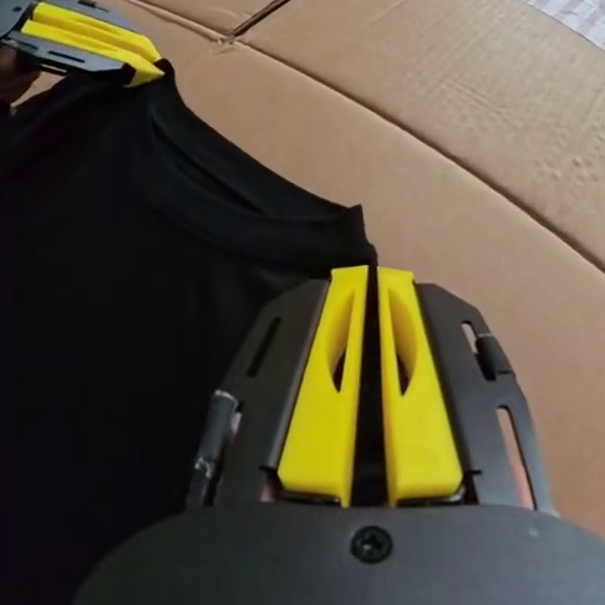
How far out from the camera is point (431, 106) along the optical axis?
0.22 m

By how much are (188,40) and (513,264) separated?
357 millimetres

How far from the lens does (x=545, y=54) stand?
0.706 ft

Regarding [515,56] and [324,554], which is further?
[515,56]

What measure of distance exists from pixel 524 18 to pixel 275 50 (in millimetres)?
254

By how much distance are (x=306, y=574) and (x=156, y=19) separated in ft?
1.56

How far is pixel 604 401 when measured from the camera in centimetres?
15.9

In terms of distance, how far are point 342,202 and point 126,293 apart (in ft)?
0.51

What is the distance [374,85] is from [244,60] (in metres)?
0.12

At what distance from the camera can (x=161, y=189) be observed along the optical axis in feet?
0.77

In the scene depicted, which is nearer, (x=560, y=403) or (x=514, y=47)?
(x=560, y=403)

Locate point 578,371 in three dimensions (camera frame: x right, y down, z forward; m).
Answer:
(0.165, 0.046, 0.167)

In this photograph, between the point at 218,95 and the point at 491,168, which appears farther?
the point at 218,95

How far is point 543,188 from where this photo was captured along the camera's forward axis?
194mm

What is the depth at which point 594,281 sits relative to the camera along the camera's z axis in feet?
0.57

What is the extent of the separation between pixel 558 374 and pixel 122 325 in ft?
0.90

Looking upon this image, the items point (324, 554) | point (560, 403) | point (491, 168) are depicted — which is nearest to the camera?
point (324, 554)

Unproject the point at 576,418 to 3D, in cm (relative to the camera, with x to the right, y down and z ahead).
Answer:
(16.0, 7.5, 16.1)

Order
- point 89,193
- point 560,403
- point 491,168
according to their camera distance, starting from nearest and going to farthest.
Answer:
point 560,403 → point 491,168 → point 89,193

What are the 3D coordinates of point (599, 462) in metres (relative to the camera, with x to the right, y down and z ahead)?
(0.176, 0.105, 0.152)

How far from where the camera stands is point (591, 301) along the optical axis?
0.17m

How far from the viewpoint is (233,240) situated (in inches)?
8.51

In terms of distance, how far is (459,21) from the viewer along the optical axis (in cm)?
23.7
